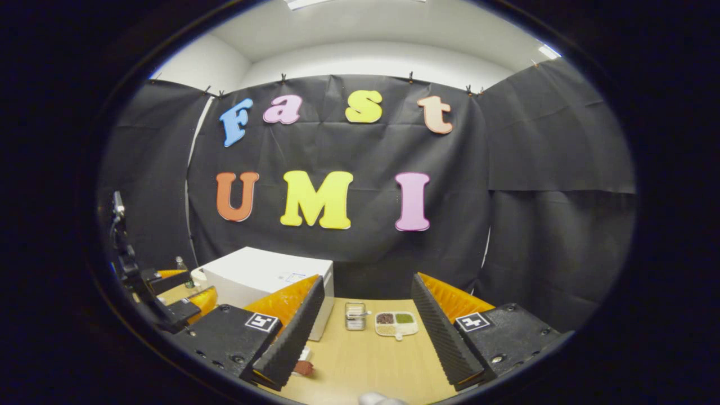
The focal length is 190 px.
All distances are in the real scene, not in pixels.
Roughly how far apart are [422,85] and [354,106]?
46.3 cm

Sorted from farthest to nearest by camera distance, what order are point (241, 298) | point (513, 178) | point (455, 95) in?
point (455, 95) → point (513, 178) → point (241, 298)

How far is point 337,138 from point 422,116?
1.586 feet

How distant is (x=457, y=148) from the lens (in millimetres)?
796

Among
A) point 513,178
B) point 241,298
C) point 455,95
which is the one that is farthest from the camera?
point 455,95

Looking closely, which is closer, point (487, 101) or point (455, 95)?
point (487, 101)

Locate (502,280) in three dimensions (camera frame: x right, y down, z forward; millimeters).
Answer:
(706, 421, 631)

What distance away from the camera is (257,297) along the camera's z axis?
0.393 m

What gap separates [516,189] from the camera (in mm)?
597

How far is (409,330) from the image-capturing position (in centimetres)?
50.6

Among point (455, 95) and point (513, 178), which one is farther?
point (455, 95)

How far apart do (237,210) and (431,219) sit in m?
1.071

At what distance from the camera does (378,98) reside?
0.834 meters

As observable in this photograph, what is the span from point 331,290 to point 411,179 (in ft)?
2.227

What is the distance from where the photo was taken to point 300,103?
0.840m

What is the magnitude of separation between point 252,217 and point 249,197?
0.428ft

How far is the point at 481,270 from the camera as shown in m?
0.809

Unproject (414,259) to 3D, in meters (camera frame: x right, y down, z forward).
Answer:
(0.261, 0.304, 0.857)

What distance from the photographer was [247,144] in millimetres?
841

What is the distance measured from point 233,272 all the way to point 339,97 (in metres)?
1.078

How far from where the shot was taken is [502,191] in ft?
2.298

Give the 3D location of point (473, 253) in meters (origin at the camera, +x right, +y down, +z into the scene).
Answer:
(0.599, 0.286, 0.817)
